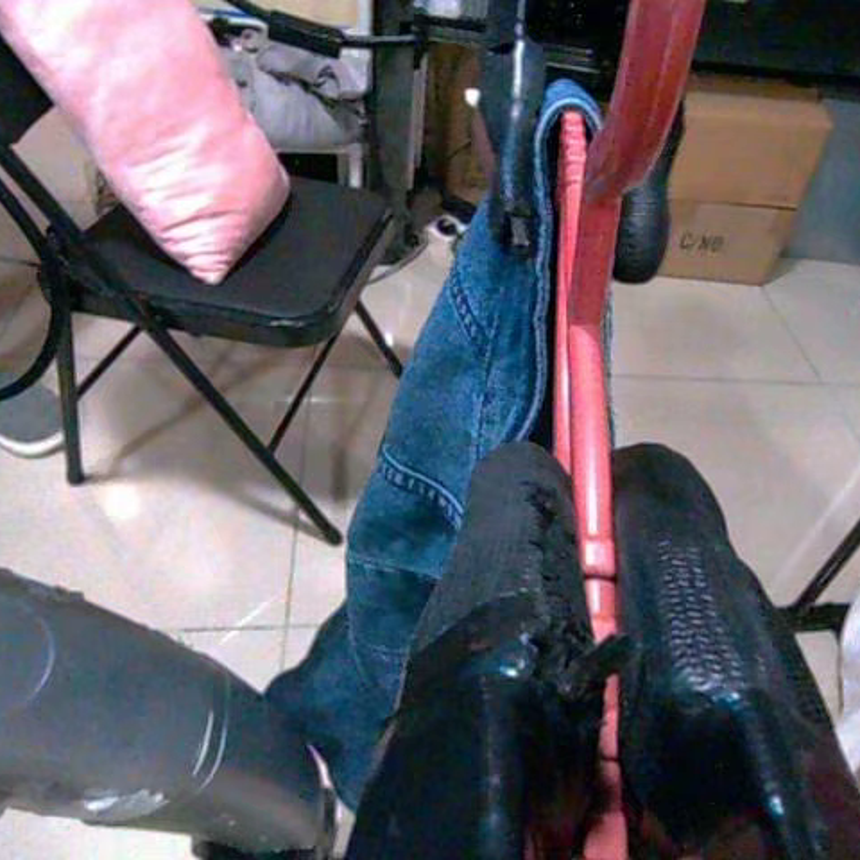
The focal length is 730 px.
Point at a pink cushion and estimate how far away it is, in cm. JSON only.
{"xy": [137, 108], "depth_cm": 78.8}
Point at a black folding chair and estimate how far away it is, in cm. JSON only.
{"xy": [323, 260], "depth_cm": 92.4}
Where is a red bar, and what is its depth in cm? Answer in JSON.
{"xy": [586, 466], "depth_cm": 8.3}
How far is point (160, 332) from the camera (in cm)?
85.2
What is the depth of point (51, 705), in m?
0.29
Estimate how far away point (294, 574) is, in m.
0.99
